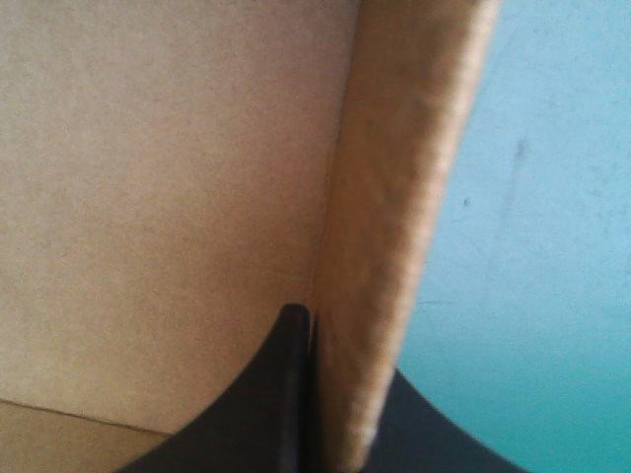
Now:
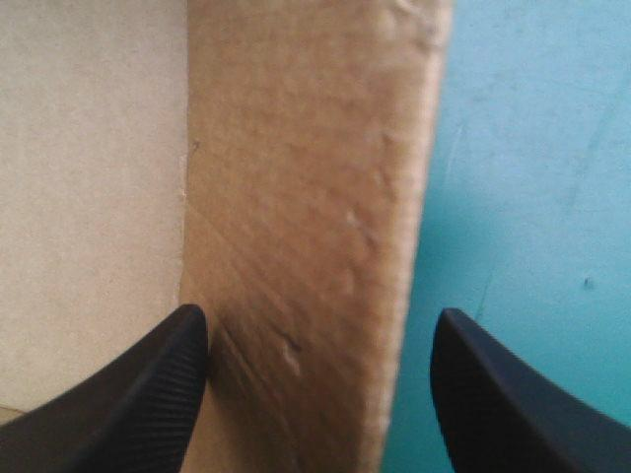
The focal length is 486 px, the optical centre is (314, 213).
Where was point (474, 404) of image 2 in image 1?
on the gripper
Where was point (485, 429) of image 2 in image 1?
on the gripper
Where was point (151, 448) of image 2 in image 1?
on the gripper
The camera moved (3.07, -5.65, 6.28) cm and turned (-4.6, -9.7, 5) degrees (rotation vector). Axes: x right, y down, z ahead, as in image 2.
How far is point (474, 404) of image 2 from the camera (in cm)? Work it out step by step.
In image 1: it moves with the camera, so can't triangulate
Depth: about 9.4 cm
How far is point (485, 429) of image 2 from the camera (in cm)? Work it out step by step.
In image 1: it moves with the camera, so can't triangulate
Depth: about 8.9 cm
